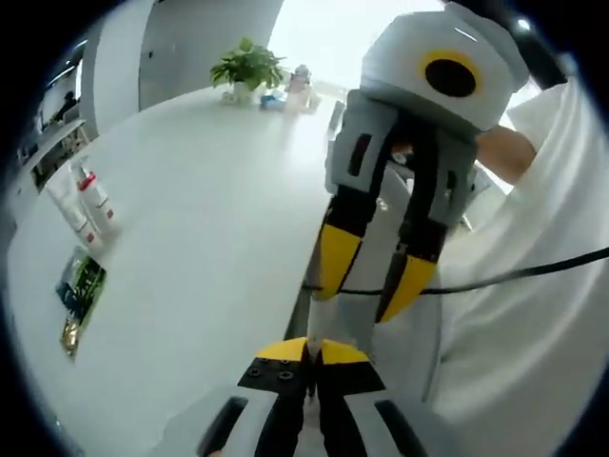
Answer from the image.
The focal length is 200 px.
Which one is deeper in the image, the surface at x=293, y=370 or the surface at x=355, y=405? surface at x=293, y=370
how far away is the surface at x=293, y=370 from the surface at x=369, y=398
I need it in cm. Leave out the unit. 3.4
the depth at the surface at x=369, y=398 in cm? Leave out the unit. 5.3
